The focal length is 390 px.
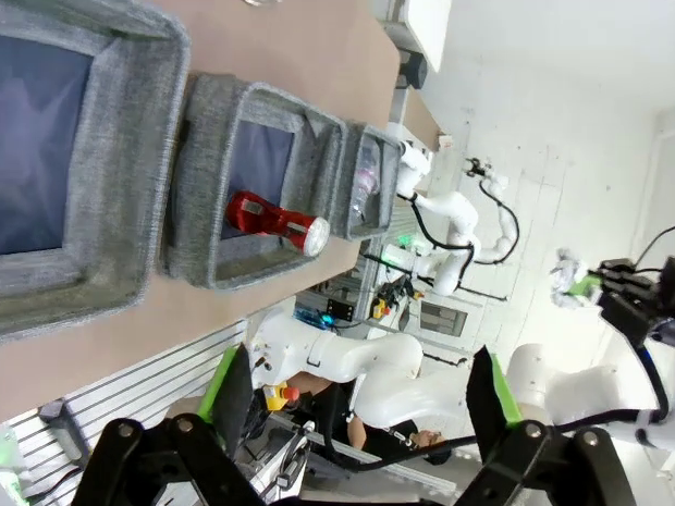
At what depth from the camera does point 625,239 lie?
111.70 inches

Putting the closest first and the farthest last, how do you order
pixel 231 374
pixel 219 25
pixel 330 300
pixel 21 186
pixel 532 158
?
pixel 231 374 → pixel 21 186 → pixel 219 25 → pixel 330 300 → pixel 532 158

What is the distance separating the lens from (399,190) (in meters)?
1.524

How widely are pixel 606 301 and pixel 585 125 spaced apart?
3.467 m

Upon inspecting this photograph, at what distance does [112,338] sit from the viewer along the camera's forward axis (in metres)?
0.364

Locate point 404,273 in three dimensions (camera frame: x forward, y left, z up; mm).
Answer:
(2224, -381, -117)

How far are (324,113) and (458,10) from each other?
2.924 m

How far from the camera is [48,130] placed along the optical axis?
0.776 feet

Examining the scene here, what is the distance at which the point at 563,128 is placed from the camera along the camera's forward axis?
3.015 metres

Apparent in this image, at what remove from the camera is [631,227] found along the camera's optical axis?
280.6cm

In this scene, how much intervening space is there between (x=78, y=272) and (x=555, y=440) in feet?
1.149

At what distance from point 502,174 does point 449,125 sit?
668mm

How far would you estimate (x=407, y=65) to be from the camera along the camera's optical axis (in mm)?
2511

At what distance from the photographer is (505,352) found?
131.21 inches

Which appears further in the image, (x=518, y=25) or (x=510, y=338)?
(x=510, y=338)

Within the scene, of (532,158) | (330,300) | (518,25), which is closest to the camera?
(330,300)

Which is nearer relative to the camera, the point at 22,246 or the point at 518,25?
the point at 22,246

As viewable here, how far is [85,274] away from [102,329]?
8.1cm

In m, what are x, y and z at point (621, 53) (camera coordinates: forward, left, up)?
(2.207, -2.189, 1.560)

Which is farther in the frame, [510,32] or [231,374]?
[510,32]

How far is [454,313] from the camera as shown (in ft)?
9.151

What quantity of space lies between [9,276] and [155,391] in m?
0.490

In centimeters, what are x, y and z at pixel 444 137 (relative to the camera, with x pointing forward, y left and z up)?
(291.9, -83.3, 90.2)
